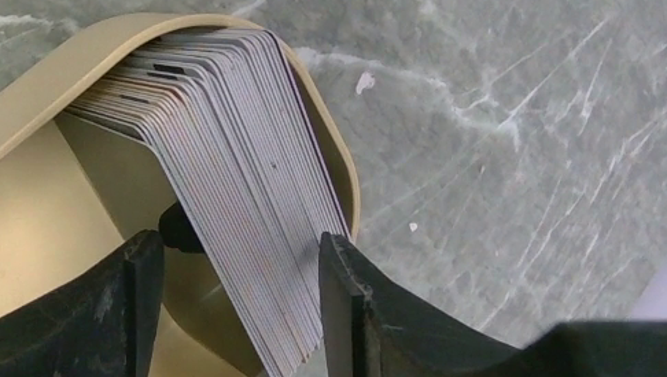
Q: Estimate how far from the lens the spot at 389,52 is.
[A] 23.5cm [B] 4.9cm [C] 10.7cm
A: [A]
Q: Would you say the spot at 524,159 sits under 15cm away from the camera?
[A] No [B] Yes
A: [A]
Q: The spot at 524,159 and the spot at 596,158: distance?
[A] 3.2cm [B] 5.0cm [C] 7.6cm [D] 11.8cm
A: [C]
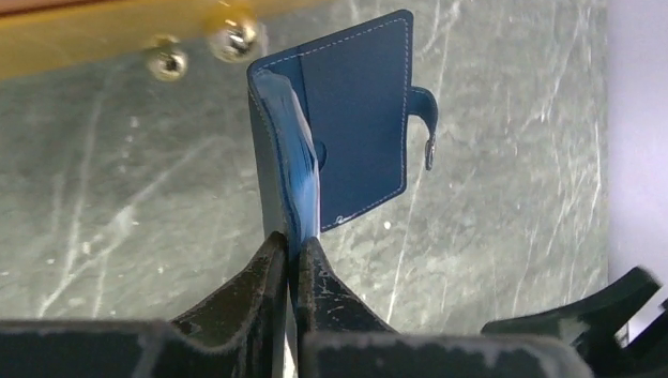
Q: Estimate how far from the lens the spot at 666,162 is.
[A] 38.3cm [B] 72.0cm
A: [B]
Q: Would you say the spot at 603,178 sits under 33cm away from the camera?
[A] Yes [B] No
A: [B]
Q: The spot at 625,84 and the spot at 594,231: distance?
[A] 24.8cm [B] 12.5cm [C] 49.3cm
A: [A]
